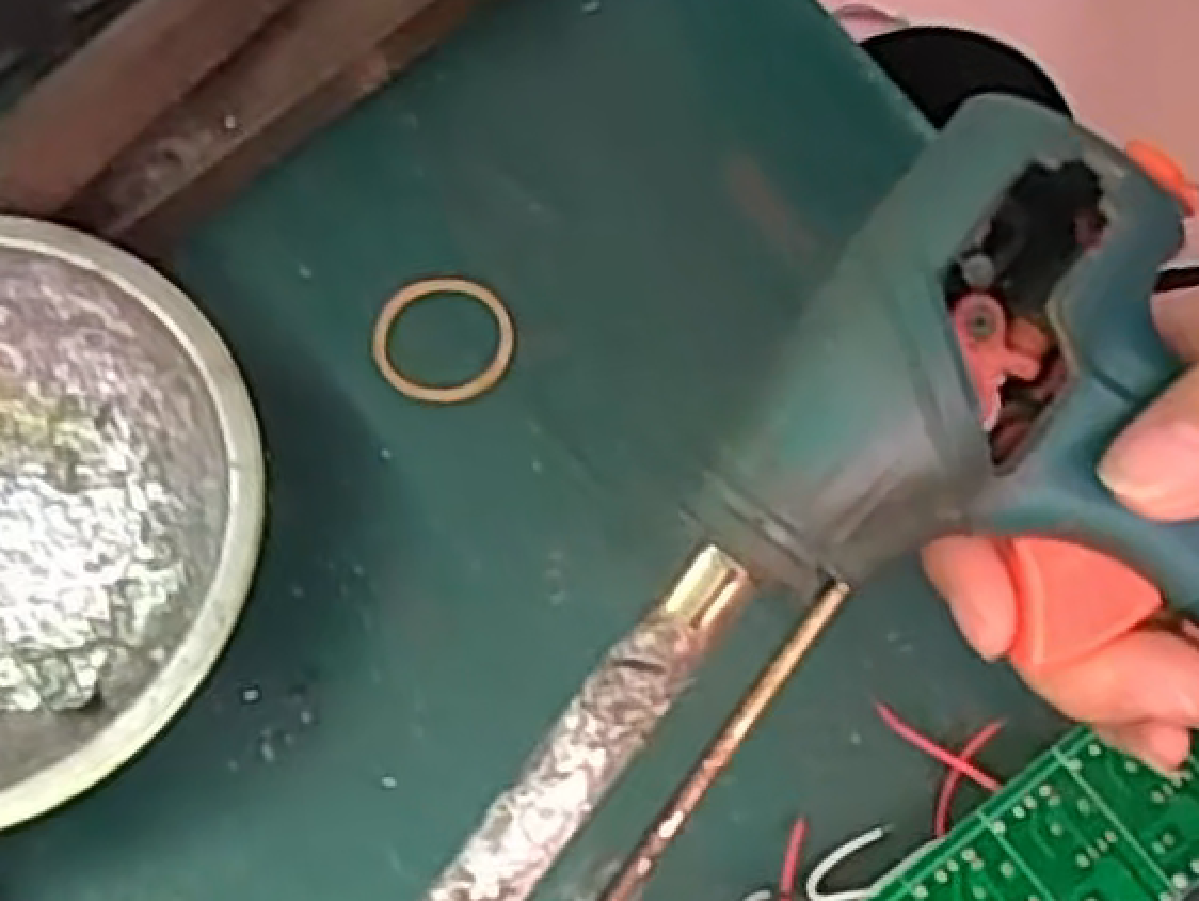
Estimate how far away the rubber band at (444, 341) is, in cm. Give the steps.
Edges: (368, 341), (518, 341)
Actual size ≈ 3.5 cm
Size in the image = 518 - 368 = 150 px
Focal length ≈ 1510 px
Depth = focal length × actual size / size in the image = 1510 × 3.5 / 150 = 35.2 cm
